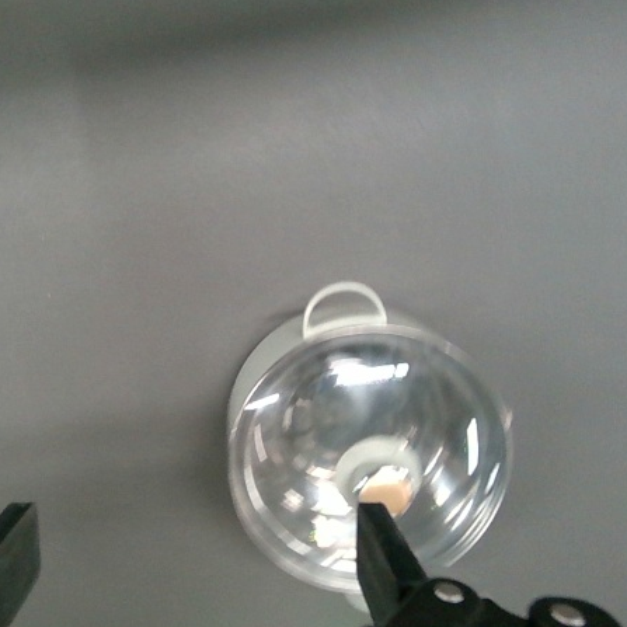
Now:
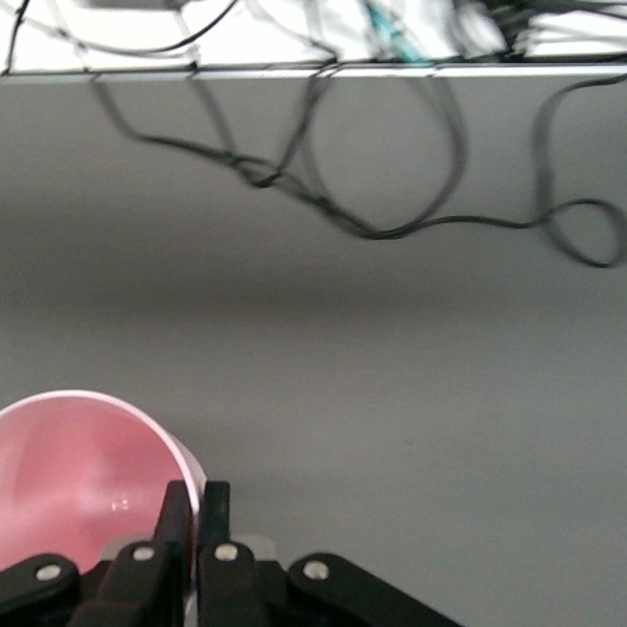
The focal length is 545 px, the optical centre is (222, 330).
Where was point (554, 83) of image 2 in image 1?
out of view
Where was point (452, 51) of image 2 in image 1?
out of view
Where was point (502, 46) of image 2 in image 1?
out of view
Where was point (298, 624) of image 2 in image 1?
on the gripper
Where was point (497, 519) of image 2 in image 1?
[498, 173]
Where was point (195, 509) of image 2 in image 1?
on the gripper
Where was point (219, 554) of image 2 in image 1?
on the gripper
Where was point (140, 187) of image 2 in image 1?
out of view
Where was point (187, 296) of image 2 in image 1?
[230, 29]
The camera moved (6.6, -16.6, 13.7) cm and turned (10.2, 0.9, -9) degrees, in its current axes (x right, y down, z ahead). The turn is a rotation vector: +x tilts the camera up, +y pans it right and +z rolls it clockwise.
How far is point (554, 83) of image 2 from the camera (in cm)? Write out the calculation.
Match in image 1: out of view, so can't triangulate
Depth ≈ 43.5 cm
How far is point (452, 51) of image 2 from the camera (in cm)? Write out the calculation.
Match in image 1: out of view, so can't triangulate
Depth ≈ 43.7 cm
